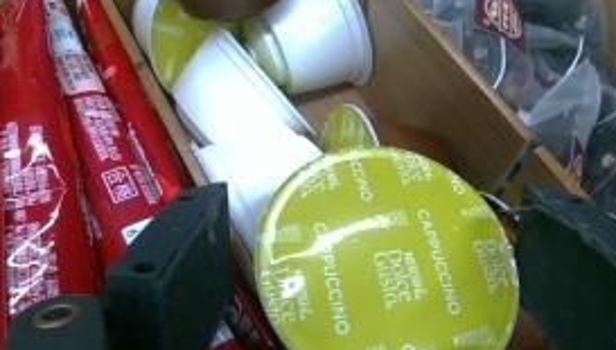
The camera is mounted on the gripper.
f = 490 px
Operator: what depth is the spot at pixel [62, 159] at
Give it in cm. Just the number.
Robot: 11.7
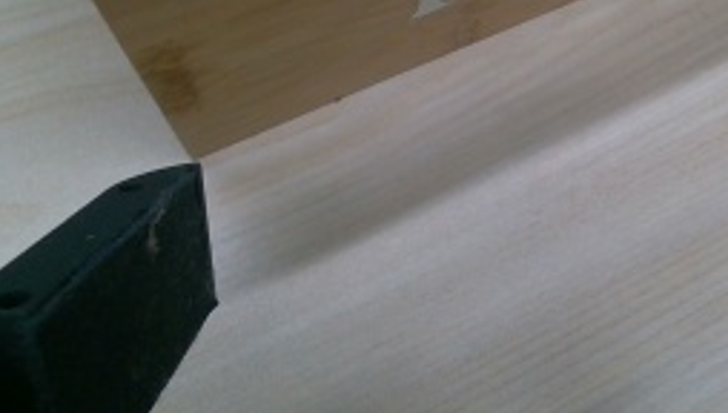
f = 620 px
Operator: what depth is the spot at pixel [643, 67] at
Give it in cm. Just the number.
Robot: 15.3
